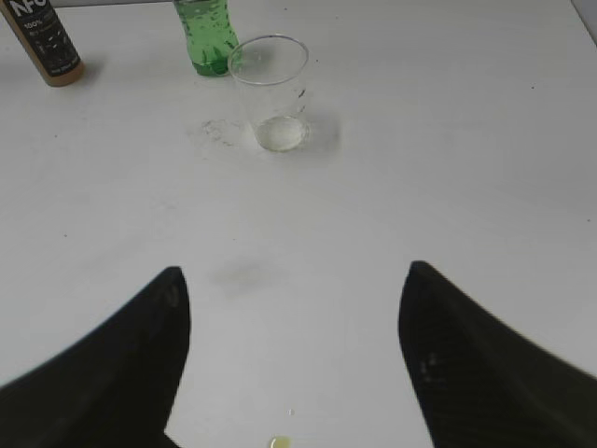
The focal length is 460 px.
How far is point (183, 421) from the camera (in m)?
0.322
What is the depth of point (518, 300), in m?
0.355
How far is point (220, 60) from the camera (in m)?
0.530
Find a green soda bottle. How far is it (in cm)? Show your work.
Location: (212, 39)
Endpoints: (186, 40), (231, 28)
Size in pixels = sqrt((231 - 186)^2 + (40 - 28)^2) = 47 px
Actual size: about 5.2 cm
Distance from the camera = focal length * actual size / size in pixels = 460 * 5.2 / 47 = 50.9 cm
